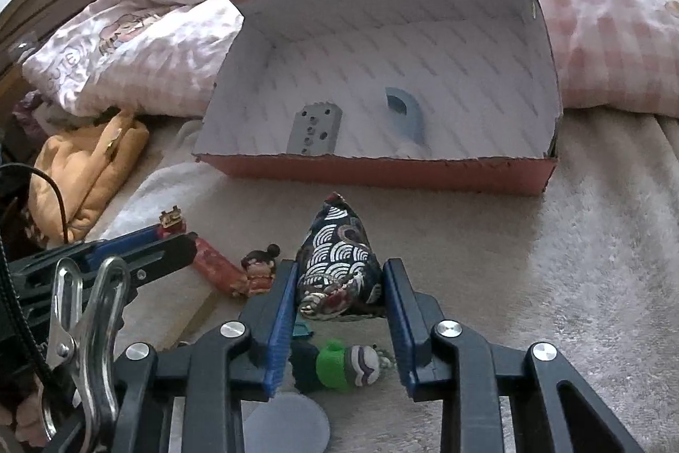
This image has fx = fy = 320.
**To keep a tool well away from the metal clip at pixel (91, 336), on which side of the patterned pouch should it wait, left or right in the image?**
right

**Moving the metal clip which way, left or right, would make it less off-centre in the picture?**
right

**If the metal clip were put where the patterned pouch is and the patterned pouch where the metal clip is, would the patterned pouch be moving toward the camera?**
yes

